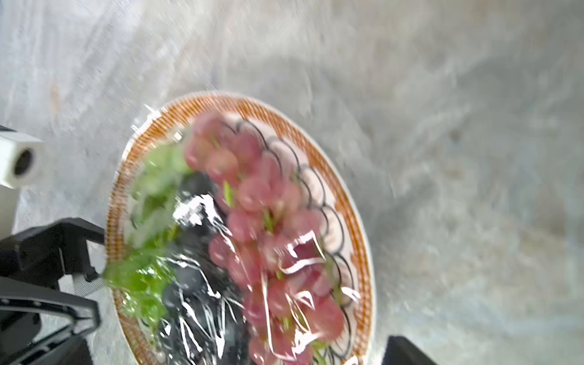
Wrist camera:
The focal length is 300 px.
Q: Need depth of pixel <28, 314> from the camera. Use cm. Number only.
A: 16.1
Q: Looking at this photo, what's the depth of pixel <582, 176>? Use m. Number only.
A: 0.151
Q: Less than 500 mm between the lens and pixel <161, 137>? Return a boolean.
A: True
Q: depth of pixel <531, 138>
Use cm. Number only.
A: 15.7
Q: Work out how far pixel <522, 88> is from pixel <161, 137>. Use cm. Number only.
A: 20.0
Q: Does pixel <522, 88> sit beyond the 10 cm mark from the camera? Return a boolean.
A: True
